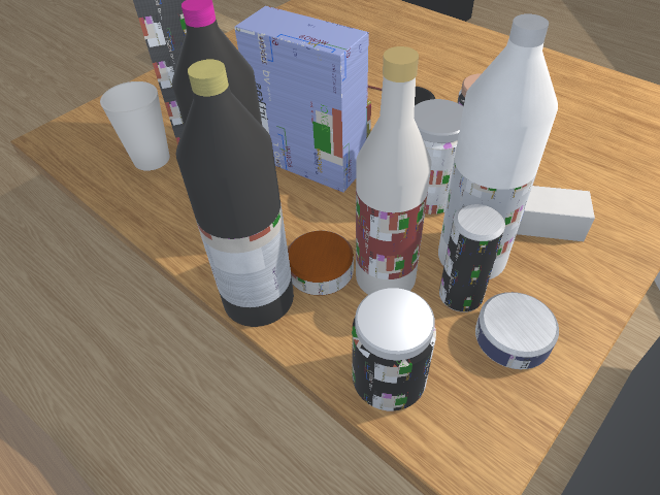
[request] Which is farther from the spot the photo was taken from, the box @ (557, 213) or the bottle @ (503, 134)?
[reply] box
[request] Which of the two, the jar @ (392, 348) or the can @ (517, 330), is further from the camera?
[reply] can
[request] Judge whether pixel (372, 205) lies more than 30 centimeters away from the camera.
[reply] yes
